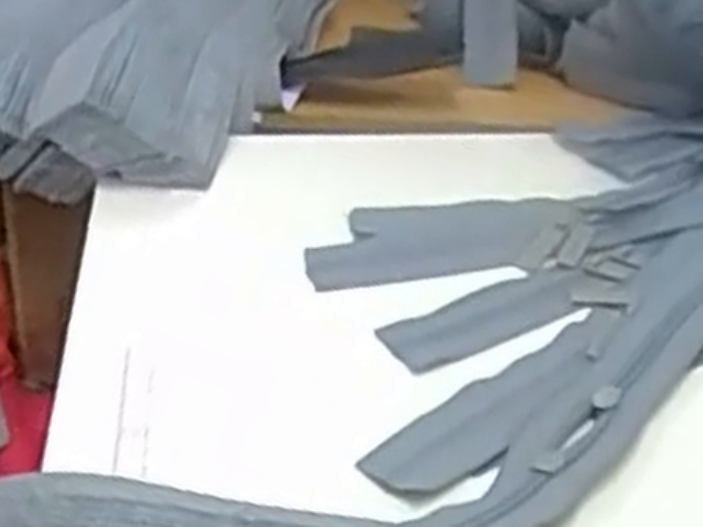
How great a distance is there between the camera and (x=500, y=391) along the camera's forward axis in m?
0.462

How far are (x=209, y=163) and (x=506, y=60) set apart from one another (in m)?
0.244

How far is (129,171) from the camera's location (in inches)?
22.45

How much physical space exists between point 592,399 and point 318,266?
5.21 inches

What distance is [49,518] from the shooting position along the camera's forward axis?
383mm

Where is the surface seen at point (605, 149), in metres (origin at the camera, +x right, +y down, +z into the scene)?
(0.129, -0.058, 0.616)

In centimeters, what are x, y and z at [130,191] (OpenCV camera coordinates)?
(-9.8, -3.3, 56.9)

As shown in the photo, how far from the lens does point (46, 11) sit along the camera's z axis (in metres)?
0.676

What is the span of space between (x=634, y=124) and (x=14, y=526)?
40.0 cm

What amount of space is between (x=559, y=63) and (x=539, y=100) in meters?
0.045

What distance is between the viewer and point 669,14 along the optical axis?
66.3cm

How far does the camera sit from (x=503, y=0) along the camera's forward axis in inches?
29.14

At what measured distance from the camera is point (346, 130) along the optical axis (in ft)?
2.081

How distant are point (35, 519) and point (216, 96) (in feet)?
0.906

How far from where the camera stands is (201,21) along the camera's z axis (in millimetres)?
660

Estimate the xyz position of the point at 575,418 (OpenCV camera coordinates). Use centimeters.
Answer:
(8.1, 5.6, 44.4)

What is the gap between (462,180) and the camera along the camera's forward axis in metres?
0.598
